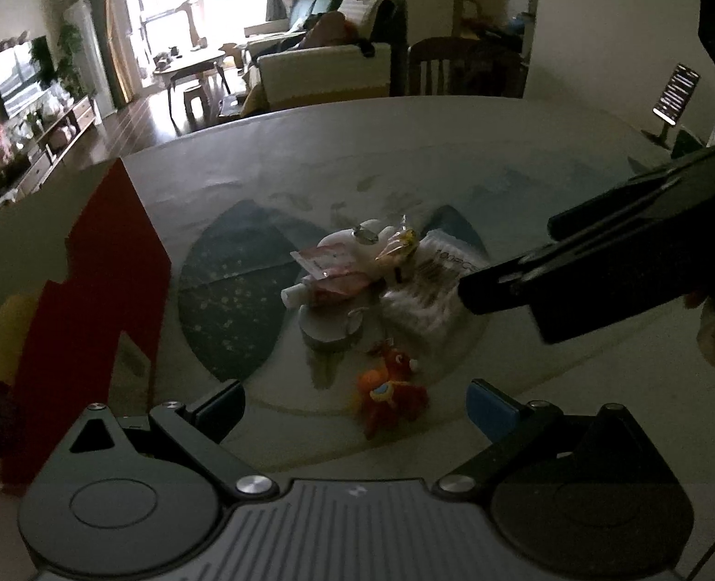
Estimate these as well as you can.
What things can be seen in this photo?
There is a table with a small red and orange toy, a pile of small packets and other items, a red box, black gripper parts, and a sofa and chair in the background.

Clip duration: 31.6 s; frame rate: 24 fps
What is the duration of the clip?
The clip lasts 31.6 s.

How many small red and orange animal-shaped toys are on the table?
Just one.

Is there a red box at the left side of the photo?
Yes, a red box is at the left side.

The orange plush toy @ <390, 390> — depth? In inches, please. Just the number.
6.8

